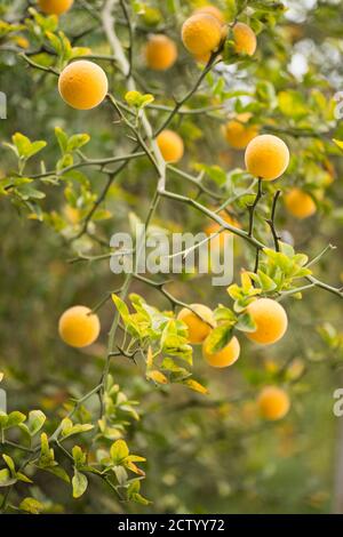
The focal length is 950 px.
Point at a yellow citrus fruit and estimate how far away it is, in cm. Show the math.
Location: (268, 321)
Opposite edges: (264, 298), (270, 344)
Size in pixels = sqrt((270 - 264)^2 + (344 - 298)^2) = 46 px
Real size: about 4.1 cm
Distance = focal length * real size / size in pixels = 950 * 4.1 / 46 = 84.7 cm
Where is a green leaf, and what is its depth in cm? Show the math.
Location: (77, 430)
Opposite edges: (62, 433), (93, 425)
Size in pixels = sqrt((93 - 62)^2 + (433 - 425)^2) = 32 px
Real size: about 3.1 cm
Distance = focal length * real size / size in pixels = 950 * 3.1 / 32 = 92.0 cm
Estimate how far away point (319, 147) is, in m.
1.157
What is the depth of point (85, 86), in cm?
91.1
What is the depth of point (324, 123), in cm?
118.2
